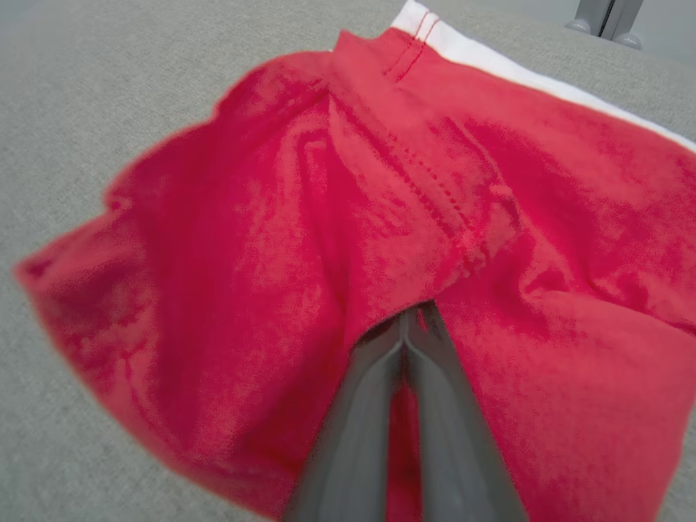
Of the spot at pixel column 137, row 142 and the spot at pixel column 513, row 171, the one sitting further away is the spot at pixel column 137, row 142.
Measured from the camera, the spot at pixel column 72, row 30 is 31.9 cm away.
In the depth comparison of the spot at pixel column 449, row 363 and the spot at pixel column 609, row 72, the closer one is the spot at pixel column 449, row 363.
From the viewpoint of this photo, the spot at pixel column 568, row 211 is 10.8 cm away.
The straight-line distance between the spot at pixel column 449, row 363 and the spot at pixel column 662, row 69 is 25.8 cm.
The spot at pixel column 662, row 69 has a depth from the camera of 19.8 cm.
